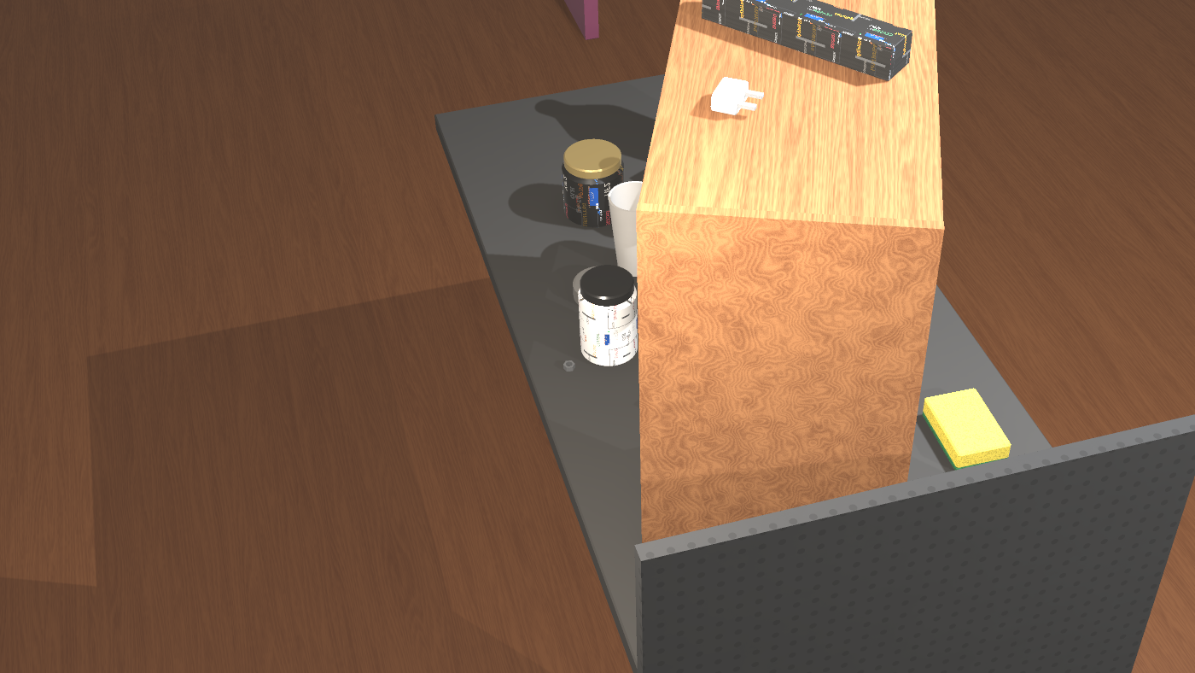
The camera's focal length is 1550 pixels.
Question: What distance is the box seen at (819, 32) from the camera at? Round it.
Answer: Roughly 1.6 metres from the viewpoint.

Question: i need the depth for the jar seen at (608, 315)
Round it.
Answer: 1.9 metres.

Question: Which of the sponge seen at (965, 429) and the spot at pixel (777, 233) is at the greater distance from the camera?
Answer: Farther: the sponge seen at (965, 429)

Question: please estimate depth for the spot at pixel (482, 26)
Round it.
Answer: I'd say 4.3 metres.

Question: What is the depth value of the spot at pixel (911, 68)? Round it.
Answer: Roughly 1.6 metres.

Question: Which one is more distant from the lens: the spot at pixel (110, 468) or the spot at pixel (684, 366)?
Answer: It would be the spot at pixel (110, 468).

